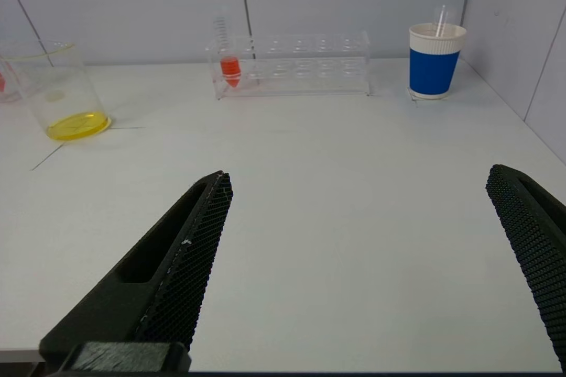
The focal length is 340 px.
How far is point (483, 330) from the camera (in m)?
0.226
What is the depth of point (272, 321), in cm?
23.3
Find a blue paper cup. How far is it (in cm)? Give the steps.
Pixel: (434, 50)
Edges: (437, 36), (437, 98)
Span in pixels = 98 − 36 = 62 px
True span ≈ 8.8 cm
Depth = focal length × true span ÷ span in pixels = 340 × 8.8 ÷ 62 = 48.3 cm
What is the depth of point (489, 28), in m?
0.537
